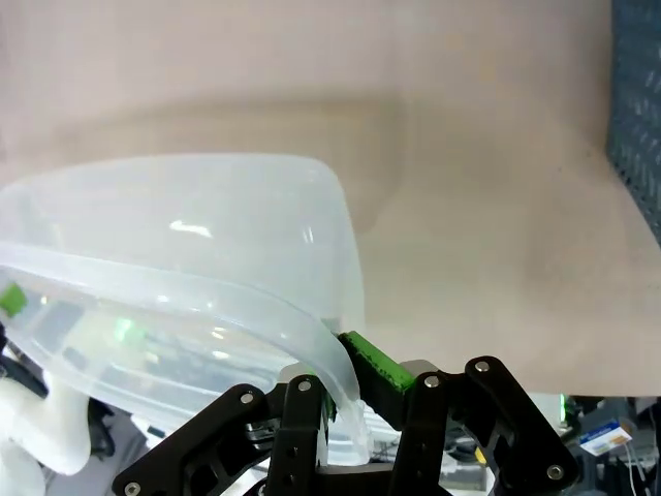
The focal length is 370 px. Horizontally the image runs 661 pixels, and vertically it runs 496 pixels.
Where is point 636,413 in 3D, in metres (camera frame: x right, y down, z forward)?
(1.379, 0.714, 1.165)

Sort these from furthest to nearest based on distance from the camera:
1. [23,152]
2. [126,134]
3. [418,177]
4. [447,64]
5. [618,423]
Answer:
1. [618,423]
2. [23,152]
3. [126,134]
4. [418,177]
5. [447,64]

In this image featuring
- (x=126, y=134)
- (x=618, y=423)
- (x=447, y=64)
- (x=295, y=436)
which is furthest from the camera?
(x=618, y=423)

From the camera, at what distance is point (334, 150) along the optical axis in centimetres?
26.3

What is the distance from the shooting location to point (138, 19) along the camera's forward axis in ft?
0.741

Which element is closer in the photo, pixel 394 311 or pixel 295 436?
pixel 295 436

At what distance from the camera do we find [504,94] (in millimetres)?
207

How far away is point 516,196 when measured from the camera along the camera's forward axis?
0.247m

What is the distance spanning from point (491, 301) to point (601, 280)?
10.6 cm

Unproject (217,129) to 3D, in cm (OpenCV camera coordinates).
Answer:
(-8.9, -9.9, 27.4)

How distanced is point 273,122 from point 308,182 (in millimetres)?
52

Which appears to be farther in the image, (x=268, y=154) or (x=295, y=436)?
(x=268, y=154)

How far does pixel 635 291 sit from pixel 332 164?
0.975 feet

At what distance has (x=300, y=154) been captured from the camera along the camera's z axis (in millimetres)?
272

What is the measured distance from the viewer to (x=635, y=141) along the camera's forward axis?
0.537 ft

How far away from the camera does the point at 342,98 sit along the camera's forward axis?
23.8 centimetres

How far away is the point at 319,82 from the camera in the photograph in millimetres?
234

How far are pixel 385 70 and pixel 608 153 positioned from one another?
167mm

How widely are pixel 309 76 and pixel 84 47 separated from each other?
0.720ft

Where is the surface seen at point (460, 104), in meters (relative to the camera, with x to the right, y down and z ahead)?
(0.084, -0.098, 0.220)

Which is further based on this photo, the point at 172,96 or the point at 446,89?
the point at 172,96

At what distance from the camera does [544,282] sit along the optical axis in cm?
28.5

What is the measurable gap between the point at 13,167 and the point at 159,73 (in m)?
0.317
